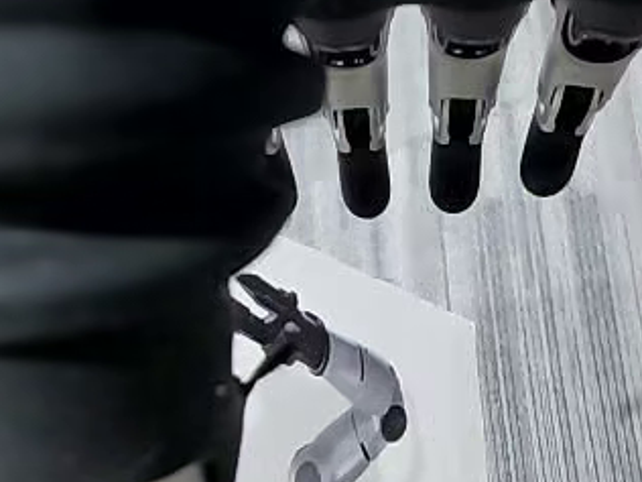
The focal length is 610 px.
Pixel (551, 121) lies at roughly 15 centimetres from the camera.
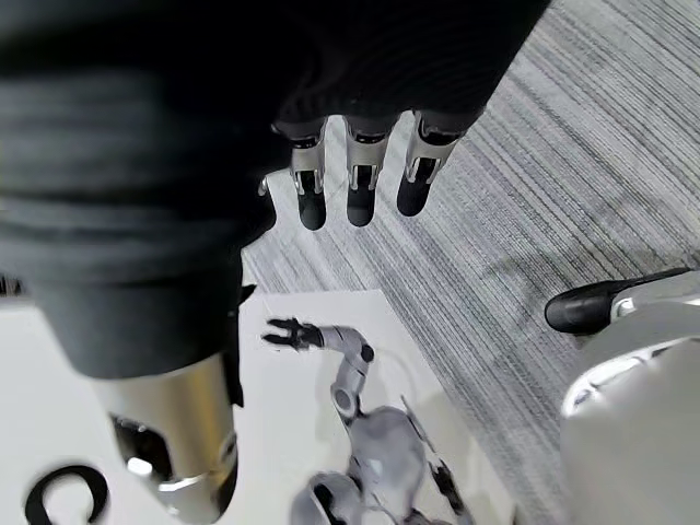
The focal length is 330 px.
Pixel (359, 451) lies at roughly 37 centimetres from the camera.
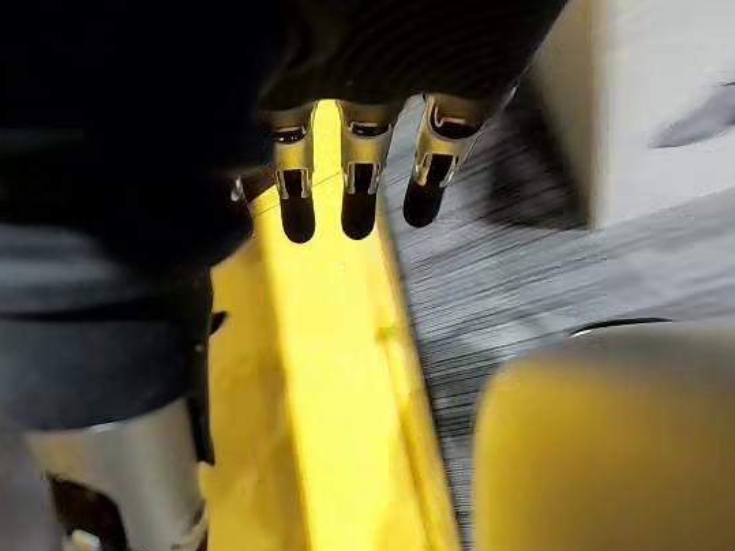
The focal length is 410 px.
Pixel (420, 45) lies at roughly 7 centimetres from the camera.
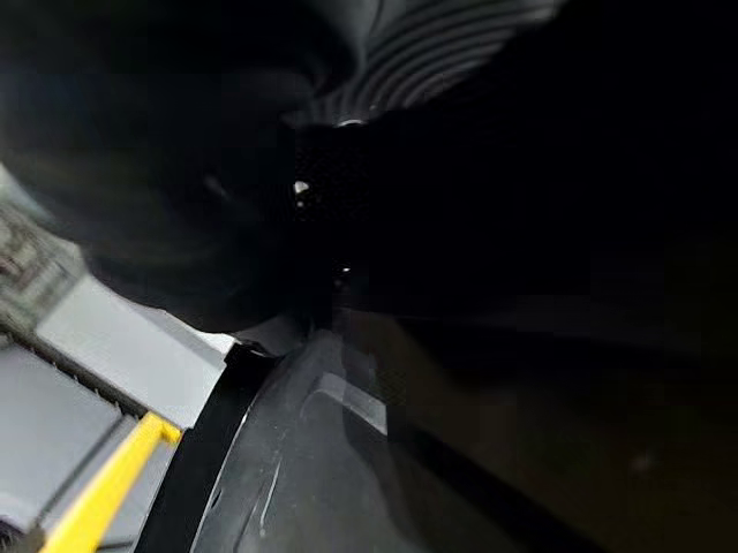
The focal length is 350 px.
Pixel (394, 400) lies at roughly 10 centimetres from the camera.
